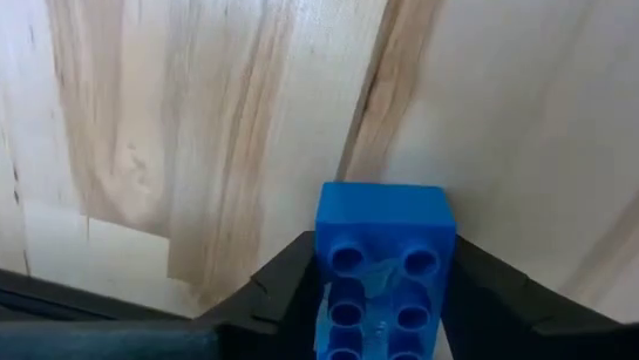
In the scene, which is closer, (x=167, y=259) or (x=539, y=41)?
(x=539, y=41)

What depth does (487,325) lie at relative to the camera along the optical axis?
66 mm

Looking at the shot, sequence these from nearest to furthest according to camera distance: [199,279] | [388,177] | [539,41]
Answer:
[539,41]
[388,177]
[199,279]

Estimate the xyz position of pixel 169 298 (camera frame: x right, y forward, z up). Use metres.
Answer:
(-0.049, 0.126, -0.039)

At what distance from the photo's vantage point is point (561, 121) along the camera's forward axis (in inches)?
3.36

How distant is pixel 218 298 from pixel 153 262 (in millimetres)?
23

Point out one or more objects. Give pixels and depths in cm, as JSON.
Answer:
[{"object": "blue block", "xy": [379, 279], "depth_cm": 8.9}]

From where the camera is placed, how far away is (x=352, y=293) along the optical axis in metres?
0.09

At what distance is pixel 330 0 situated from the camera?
0.265ft

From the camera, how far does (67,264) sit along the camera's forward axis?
0.13 meters

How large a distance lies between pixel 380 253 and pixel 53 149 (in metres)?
0.10

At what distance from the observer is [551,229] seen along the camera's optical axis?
0.10 metres

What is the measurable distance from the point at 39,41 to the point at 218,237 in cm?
6.6

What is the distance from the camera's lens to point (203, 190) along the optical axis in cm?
10.7

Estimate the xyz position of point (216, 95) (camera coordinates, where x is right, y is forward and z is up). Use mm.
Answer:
(-25, 95, 21)

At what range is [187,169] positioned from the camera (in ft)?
0.35

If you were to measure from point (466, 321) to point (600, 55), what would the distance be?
63 mm

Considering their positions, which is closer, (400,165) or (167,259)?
(400,165)
